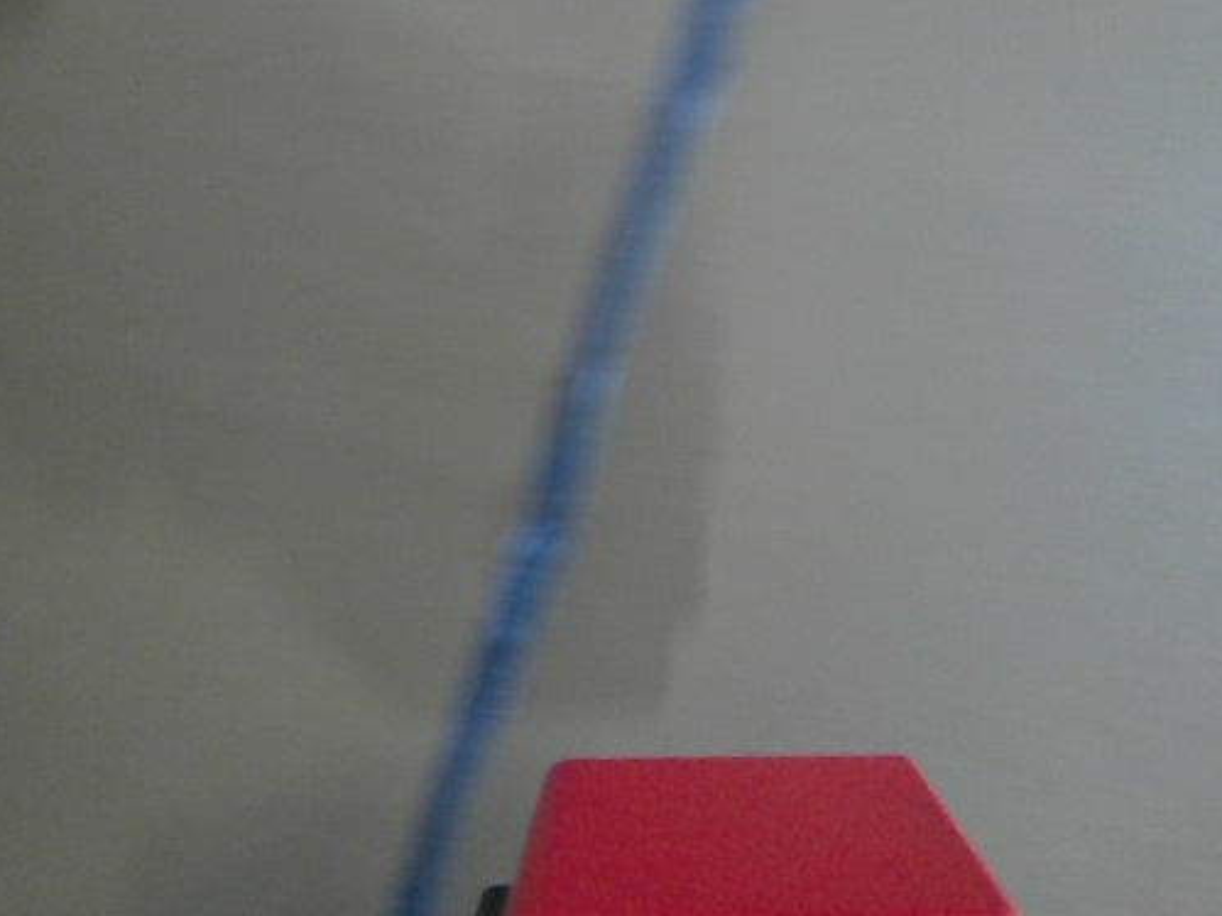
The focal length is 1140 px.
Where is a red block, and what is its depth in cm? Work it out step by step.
Location: (684, 836)
Opposite edges: (530, 836), (963, 836)
Span in the image = 963 − 530 = 433 px
True span ≈ 5.3 cm
Depth = focal length × true span / span in the image = 1140 × 5.3 / 433 = 14.0 cm
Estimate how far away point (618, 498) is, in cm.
21.5
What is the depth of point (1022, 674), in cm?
22.0
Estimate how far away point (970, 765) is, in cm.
21.9
